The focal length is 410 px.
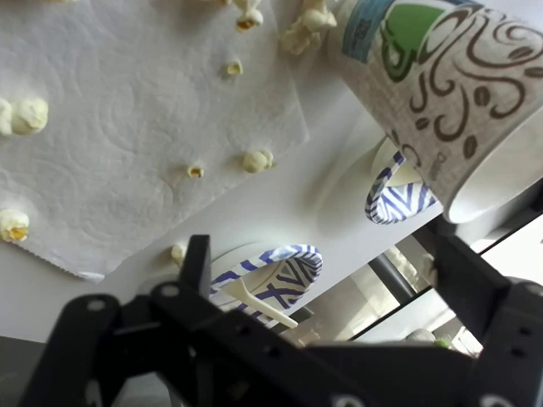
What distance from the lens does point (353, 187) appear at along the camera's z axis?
38.2cm

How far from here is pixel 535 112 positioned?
14.9 cm

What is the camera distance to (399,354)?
0.094 m

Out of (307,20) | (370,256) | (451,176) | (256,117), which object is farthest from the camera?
(370,256)

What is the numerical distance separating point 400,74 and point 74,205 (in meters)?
0.179

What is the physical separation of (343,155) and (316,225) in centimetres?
9.2

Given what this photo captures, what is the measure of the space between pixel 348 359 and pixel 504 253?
105.6 centimetres

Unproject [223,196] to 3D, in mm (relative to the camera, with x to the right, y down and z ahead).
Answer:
(-34, -5, 289)

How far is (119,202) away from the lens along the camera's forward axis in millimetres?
238

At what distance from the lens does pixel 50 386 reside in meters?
0.078

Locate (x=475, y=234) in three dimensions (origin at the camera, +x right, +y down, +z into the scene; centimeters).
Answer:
(84.8, 13.1, 179.9)

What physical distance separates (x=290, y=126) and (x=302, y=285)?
0.632 feet

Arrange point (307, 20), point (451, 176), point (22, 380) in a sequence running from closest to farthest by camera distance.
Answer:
point (451, 176)
point (307, 20)
point (22, 380)

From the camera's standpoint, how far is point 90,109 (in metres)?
0.185

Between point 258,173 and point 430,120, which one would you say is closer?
point 430,120

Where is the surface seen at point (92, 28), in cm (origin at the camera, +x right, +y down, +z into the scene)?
(-7.1, -6.9, 16.0)

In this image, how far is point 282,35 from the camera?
0.212m

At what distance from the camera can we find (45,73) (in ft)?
0.533

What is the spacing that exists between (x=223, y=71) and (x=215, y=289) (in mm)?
167

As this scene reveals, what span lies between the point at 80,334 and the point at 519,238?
3.584 ft

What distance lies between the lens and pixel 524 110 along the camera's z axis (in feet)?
0.495

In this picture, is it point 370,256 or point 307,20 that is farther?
point 370,256

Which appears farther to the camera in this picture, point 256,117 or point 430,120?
point 256,117
